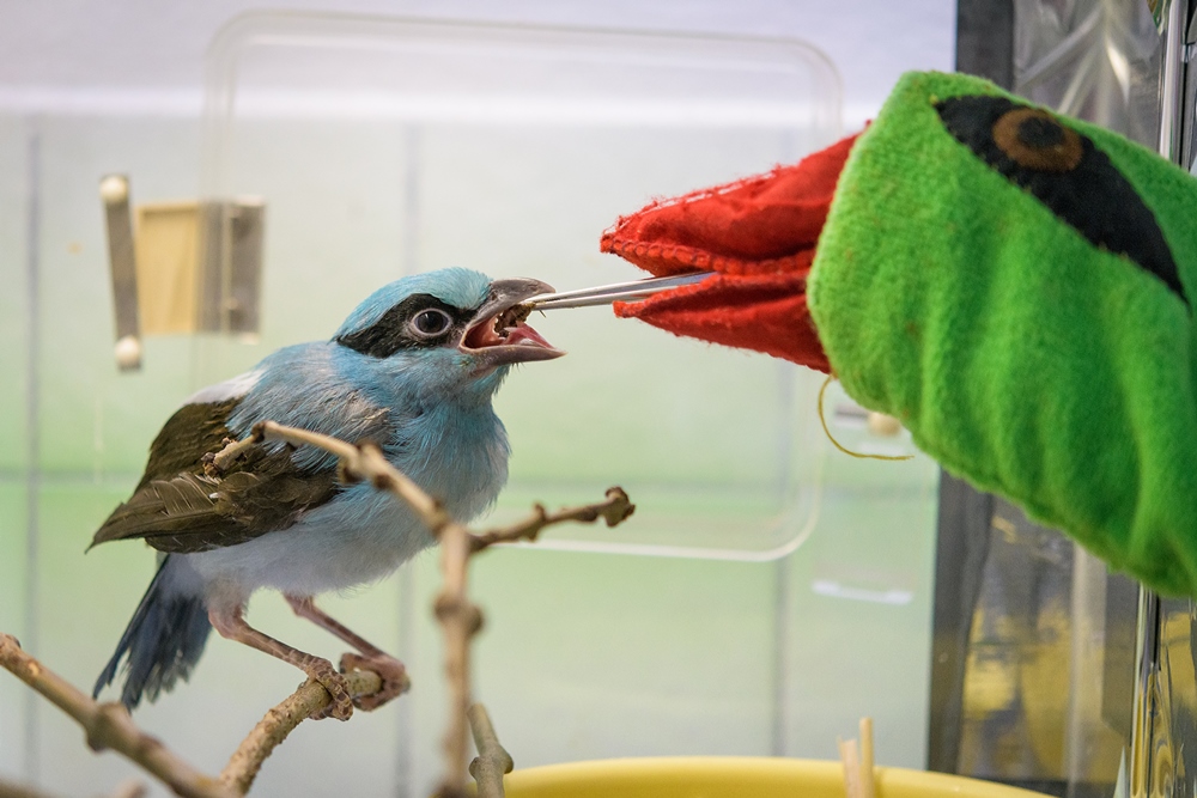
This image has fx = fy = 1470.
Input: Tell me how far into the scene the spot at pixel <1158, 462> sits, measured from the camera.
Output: Approx. 31.8 centimetres
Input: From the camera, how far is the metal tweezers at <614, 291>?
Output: Approx. 37.5 centimetres
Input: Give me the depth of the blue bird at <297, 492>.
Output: Approx. 38.3 centimetres
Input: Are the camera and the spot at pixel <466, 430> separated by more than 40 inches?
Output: No
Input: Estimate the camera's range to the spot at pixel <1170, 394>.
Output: Approx. 32.0 centimetres
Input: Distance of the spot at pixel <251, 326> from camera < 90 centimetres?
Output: Yes
